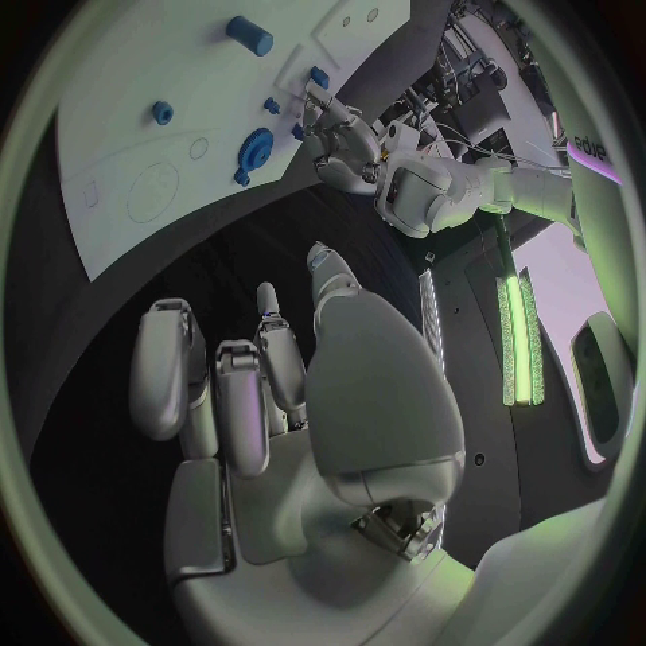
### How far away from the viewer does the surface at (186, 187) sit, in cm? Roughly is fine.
16 centimetres.

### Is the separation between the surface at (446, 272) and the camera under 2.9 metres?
Yes.

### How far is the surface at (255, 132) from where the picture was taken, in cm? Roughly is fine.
18 centimetres.

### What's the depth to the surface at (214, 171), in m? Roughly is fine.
0.19 metres.

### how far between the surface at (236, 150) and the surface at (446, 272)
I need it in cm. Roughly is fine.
279 centimetres.

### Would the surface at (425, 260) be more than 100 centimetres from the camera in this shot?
Yes.

